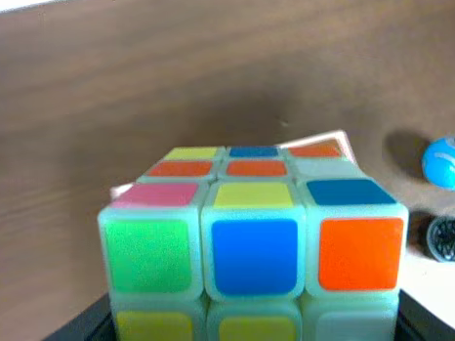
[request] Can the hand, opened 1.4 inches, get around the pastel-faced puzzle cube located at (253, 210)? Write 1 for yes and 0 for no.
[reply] 1
